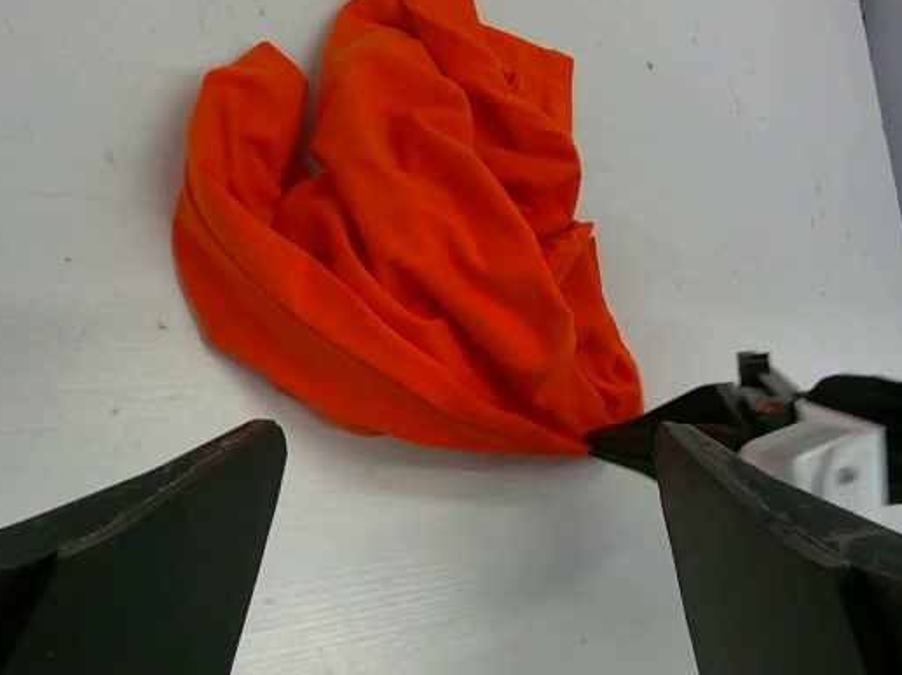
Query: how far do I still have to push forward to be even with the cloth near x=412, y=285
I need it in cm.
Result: 14.5
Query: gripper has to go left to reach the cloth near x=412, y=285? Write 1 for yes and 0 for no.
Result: 1
